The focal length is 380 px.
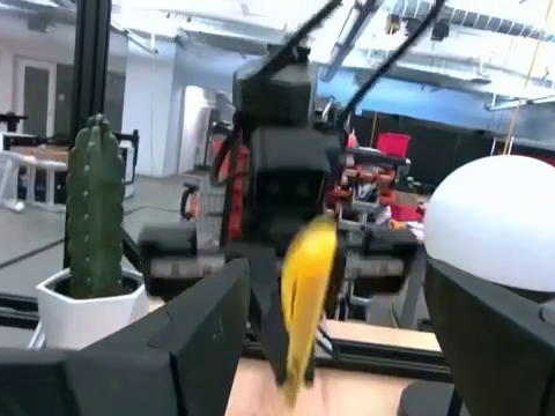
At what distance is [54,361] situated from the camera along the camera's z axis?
0.035m

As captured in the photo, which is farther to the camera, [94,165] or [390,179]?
[390,179]

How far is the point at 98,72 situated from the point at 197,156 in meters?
5.076

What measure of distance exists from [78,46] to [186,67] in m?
5.063

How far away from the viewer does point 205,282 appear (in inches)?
3.39

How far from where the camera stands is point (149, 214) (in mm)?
4439

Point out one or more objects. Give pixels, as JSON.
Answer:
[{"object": "pencil", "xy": [306, 288]}]

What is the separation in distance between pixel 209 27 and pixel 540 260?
5074 mm

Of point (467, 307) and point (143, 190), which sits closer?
point (467, 307)

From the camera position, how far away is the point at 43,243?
3490 mm

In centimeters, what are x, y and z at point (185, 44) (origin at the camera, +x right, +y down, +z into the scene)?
(-124.7, -223.0, 513.8)

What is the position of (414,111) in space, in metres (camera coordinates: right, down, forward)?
(1.779, -1.253, 4.730)

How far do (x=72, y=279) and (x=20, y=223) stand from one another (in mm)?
4135

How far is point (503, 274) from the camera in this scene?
0.403 metres

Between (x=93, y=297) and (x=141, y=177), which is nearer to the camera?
(x=93, y=297)

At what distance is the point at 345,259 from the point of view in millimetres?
238

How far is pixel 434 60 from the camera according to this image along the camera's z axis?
440.3cm

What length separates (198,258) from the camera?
0.247 m
